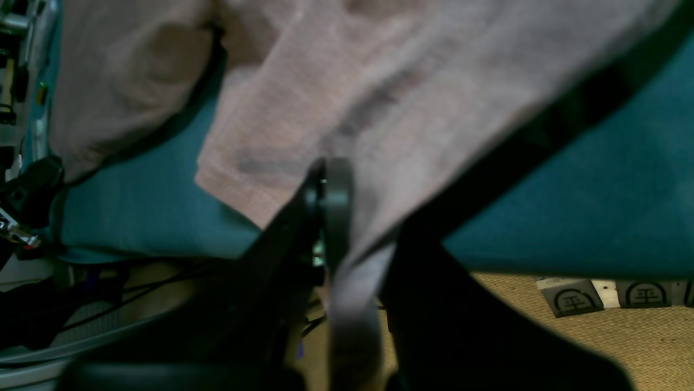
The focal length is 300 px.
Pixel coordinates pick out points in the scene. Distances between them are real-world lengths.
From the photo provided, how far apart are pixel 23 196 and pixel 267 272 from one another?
0.450m

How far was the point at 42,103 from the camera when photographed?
512mm

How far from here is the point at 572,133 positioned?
8.9 cm

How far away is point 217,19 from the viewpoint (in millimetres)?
172

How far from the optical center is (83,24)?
0.313 meters

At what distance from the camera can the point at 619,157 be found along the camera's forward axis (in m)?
0.084

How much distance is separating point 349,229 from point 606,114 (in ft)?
0.267

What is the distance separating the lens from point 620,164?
0.276ft

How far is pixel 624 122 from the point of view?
8.3 cm

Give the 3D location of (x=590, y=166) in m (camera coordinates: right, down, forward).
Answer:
(0.072, -0.009, 0.088)

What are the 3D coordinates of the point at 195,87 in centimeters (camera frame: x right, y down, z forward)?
(-10.4, -7.4, 20.2)

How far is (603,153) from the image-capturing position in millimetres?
86

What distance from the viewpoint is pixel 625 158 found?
0.083 m

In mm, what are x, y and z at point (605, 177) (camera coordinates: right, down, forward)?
(75, -5, 86)
